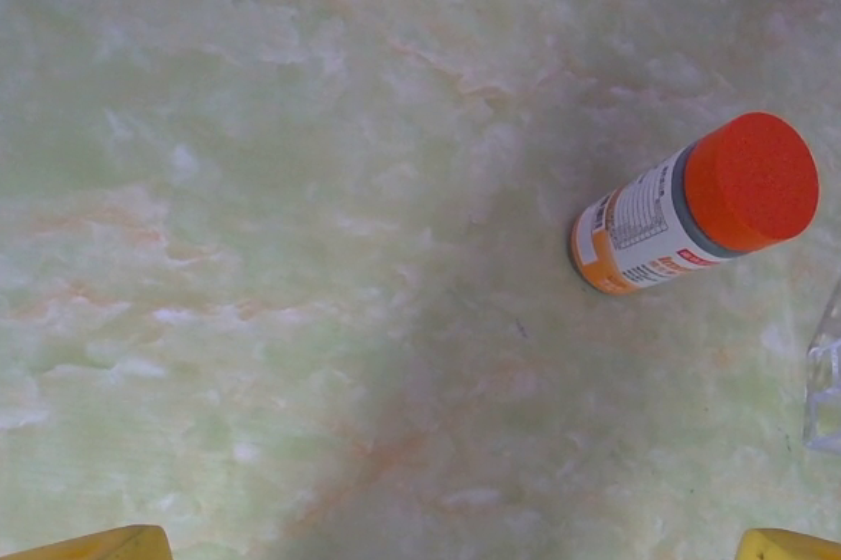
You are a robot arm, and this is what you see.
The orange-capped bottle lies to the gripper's right.
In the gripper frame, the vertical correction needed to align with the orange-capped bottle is 2 cm up.
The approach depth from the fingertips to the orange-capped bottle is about 14 cm.
